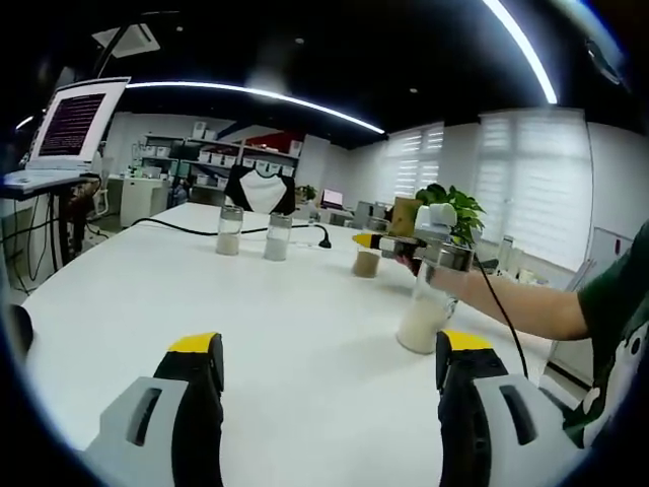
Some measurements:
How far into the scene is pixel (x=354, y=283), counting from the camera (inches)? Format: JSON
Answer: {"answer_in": 14.9}
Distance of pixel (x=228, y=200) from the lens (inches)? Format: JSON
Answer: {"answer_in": 43.6}
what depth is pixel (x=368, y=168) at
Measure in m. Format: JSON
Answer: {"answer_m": 4.578}
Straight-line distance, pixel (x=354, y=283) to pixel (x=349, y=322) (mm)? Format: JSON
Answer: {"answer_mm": 140}
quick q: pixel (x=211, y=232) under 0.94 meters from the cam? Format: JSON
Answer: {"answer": true}
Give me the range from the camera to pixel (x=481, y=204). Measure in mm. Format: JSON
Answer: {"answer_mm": 2116}
